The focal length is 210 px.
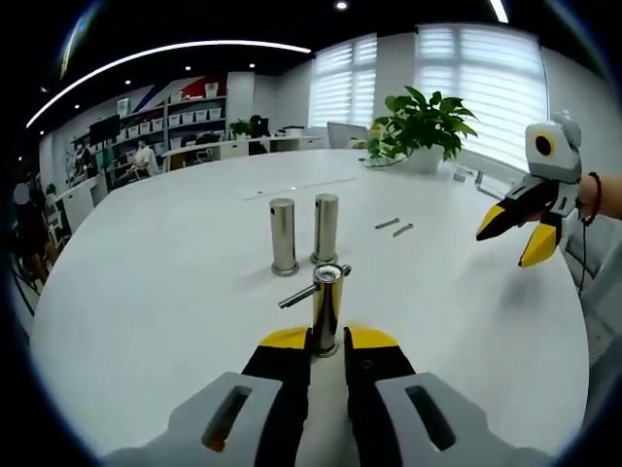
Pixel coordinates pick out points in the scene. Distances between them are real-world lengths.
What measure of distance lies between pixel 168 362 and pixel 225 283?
88 millimetres

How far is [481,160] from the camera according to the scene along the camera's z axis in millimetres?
1711

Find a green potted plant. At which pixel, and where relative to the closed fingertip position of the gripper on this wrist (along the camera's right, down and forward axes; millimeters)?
(425,125), offset (374, -467, 496)

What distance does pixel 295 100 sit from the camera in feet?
13.759

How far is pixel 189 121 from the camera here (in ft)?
11.574

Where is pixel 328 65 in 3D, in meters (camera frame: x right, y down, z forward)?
(0.104, -3.504, 3.141)

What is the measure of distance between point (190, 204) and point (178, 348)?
300 millimetres

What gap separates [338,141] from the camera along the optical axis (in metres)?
1.571

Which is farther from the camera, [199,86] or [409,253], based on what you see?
[199,86]

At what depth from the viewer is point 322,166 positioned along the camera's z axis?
628mm

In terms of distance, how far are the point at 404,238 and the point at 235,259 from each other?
20.2cm

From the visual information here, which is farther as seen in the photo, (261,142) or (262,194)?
(261,142)

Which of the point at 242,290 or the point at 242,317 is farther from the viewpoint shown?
the point at 242,290

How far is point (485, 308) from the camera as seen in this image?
0.140 meters

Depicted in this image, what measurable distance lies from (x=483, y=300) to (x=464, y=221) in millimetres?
224

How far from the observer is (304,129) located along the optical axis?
151.03 inches

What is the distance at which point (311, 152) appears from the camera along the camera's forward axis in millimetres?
1001

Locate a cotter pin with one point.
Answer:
(303, 293)

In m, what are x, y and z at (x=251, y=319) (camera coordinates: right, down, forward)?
(-0.052, 0.060, 0.134)

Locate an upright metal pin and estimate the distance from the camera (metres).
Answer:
(326, 306), 0.095 metres
